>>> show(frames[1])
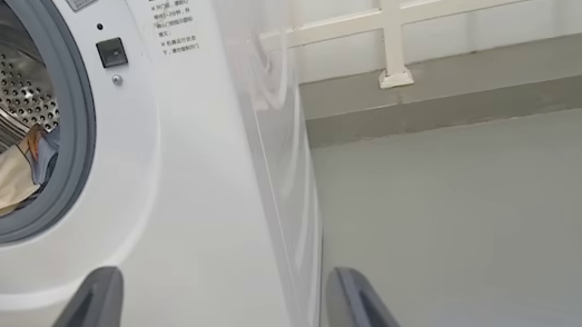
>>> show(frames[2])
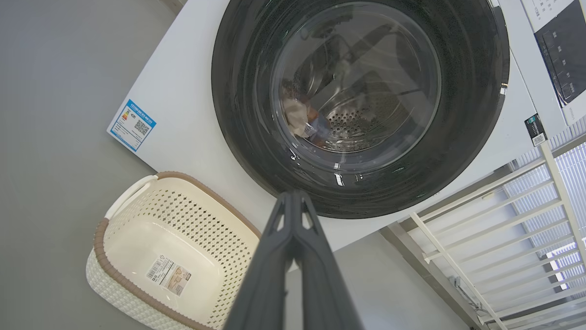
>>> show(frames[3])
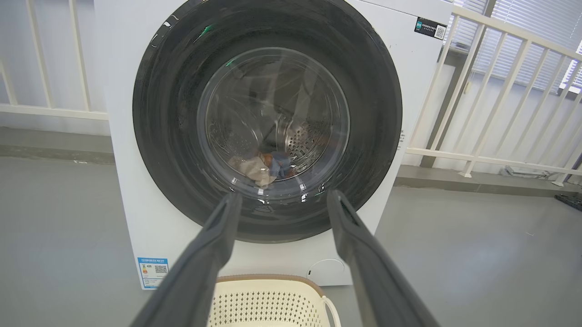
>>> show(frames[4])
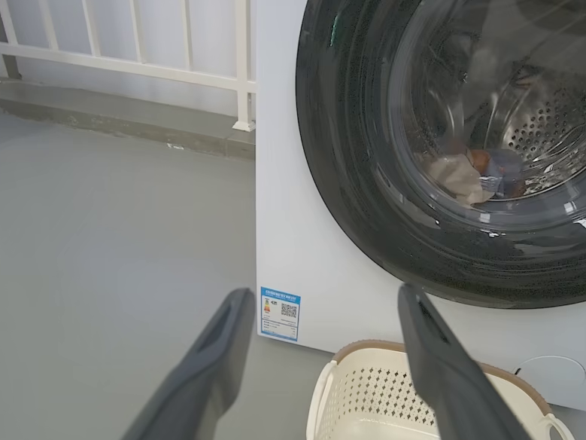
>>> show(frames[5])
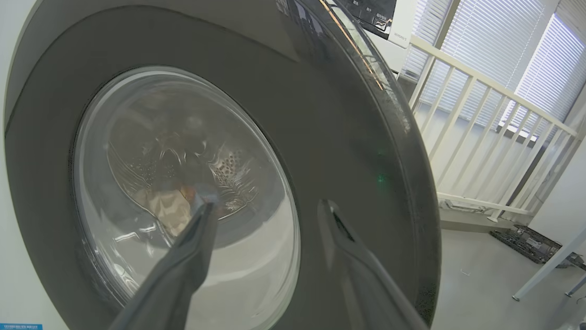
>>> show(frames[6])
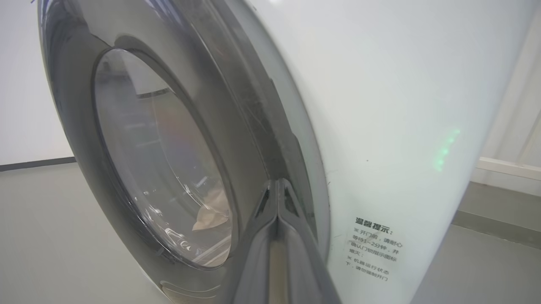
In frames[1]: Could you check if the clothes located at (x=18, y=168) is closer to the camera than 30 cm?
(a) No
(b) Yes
a
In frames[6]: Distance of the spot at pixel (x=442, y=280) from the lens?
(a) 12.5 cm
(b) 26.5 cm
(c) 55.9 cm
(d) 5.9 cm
c
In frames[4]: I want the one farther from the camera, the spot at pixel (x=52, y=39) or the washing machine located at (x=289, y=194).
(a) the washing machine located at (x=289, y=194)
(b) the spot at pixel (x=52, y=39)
b
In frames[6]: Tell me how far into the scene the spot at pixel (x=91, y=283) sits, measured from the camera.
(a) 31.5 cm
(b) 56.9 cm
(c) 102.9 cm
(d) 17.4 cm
b
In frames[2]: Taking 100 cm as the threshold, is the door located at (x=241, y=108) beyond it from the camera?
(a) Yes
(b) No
b
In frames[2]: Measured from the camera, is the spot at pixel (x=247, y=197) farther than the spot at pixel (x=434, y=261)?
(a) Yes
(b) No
b
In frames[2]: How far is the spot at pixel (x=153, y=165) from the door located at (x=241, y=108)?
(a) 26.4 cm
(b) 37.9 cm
a
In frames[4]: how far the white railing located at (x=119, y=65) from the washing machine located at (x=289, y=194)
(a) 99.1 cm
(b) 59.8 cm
a
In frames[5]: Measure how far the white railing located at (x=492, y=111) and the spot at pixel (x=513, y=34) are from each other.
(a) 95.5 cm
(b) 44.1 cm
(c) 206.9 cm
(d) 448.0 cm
b
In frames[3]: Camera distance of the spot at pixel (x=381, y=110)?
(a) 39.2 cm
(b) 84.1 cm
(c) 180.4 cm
a
